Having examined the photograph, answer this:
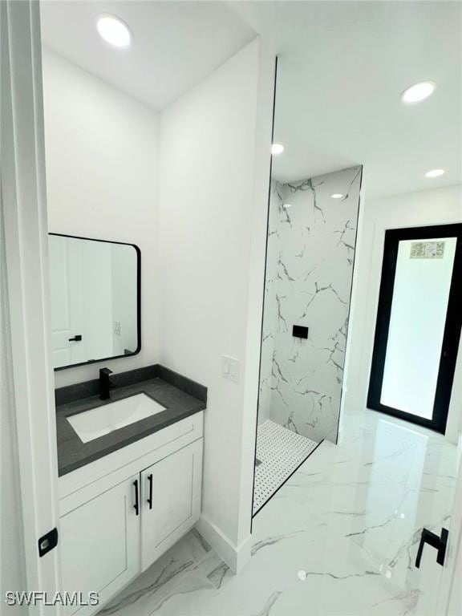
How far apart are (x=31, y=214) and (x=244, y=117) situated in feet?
3.66

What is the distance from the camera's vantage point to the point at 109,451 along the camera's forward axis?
1141 mm

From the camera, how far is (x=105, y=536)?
117cm

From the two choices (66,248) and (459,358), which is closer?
(66,248)

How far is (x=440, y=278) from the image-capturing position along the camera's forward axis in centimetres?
278

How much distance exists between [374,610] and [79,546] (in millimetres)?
1482

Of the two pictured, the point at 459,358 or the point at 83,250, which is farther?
the point at 459,358

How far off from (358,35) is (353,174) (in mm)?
1354

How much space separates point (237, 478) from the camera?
1398 millimetres

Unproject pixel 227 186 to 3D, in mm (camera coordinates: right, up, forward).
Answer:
(-19, 638, 1336)

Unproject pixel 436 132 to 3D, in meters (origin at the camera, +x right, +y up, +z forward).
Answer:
(1.41, 1.20, 1.74)

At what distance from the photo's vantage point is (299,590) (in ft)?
4.48

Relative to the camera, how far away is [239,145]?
127 centimetres

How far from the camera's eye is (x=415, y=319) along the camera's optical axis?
9.67ft

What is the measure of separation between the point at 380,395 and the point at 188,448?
2.78 m

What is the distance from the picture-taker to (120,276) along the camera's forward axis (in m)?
1.71

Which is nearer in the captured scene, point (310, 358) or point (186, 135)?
point (186, 135)

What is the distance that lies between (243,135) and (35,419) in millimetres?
1379

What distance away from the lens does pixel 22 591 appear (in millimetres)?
595

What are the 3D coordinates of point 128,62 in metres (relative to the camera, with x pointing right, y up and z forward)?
(-0.54, 1.30, 1.34)

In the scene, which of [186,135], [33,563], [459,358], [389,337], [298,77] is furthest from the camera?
[389,337]

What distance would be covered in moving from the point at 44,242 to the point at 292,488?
2384mm

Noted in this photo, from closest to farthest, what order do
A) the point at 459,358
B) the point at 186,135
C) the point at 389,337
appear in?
the point at 186,135
the point at 459,358
the point at 389,337
